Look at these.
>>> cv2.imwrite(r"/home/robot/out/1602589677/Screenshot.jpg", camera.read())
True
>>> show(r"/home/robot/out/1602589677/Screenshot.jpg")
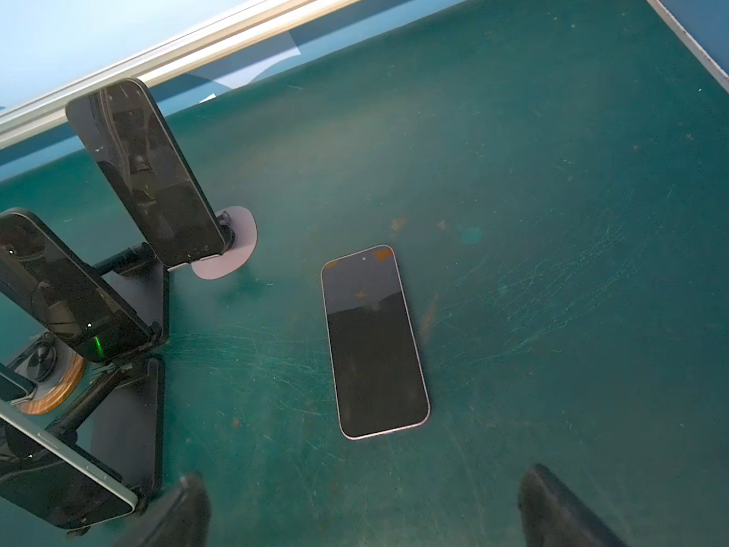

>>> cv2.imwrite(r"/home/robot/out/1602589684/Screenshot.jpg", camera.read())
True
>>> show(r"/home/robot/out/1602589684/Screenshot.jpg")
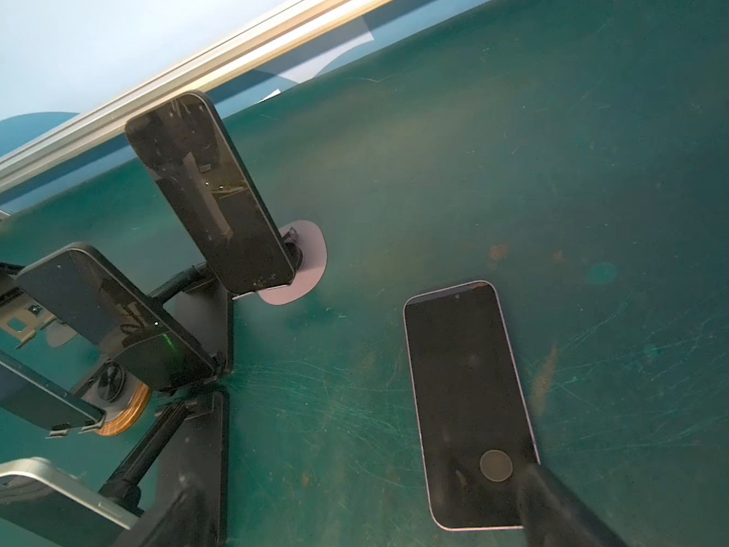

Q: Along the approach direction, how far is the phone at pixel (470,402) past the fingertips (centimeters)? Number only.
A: 12.6
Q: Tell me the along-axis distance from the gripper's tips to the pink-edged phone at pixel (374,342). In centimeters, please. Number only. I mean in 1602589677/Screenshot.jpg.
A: 18.7
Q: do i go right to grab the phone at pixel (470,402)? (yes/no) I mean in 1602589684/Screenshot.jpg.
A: yes
